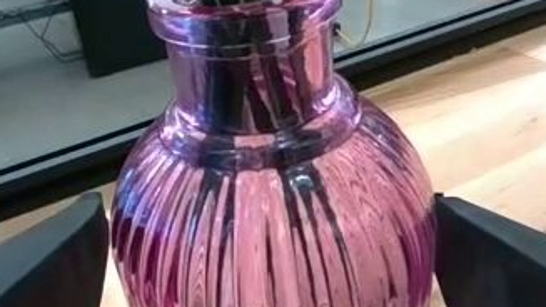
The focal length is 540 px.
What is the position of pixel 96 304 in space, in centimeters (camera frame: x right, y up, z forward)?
(-3.2, -2.7, 9.6)

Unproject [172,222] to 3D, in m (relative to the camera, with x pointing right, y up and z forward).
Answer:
(-0.017, -0.012, 0.091)

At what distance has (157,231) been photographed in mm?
92

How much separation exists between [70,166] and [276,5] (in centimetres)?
20.3

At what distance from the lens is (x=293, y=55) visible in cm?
8.4

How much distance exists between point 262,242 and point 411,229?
0.087 ft

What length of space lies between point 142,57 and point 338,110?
2543 millimetres

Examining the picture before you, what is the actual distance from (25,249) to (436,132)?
0.235 metres

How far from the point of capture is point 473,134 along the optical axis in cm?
27.6

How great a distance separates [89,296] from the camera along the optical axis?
9.2cm

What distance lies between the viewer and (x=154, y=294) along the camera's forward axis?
0.093 meters

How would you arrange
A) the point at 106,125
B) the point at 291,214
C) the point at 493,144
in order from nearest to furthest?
the point at 291,214, the point at 493,144, the point at 106,125

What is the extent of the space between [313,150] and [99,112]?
7.215ft

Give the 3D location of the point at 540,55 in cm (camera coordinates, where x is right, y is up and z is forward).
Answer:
(16.2, 6.0, 34.3)

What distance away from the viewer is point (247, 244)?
0.087m

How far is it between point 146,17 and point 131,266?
2480mm

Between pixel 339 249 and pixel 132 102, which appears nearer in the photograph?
pixel 339 249

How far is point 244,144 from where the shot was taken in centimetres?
8.9

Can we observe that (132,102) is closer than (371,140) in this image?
No

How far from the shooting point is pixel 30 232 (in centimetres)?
8.3

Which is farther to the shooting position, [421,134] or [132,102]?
[132,102]

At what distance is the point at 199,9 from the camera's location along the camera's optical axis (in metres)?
0.081

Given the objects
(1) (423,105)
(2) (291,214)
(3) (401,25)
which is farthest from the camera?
(3) (401,25)
